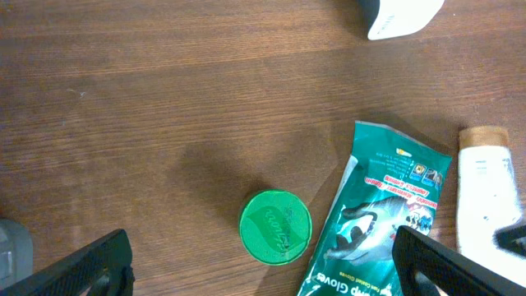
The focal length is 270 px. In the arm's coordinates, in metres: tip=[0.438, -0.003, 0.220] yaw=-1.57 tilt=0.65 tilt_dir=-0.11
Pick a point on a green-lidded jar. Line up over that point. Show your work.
Green-lidded jar: at (274, 216)
Spot straight below the gripper: (248, 216)
Gap right in the image ~ 0.024 m
Gap up in the image ~ 0.001 m
Image right, in the arm's axes = (cos(yaw), sin(yaw)) = (cos(-1.57), sin(-1.57)) = (0.001, -1.000)
Image up, in the arm's axes = (-sin(yaw), cos(yaw)) = (1.000, 0.001)
Move = gap right * image right + gap up * image up = 0.024 * (0.001, -1.000) + 0.001 * (1.000, 0.001) = (0.001, -0.024) m
New position = tip + move = (0.438, -0.003) + (0.001, -0.024) = (0.439, -0.027) m
Distance to move = sqrt(0.001**2 + (-0.024)**2) = 0.024 m
Lined up to begin with (within 0.02 m)? 0.024 >= 0.02, so no
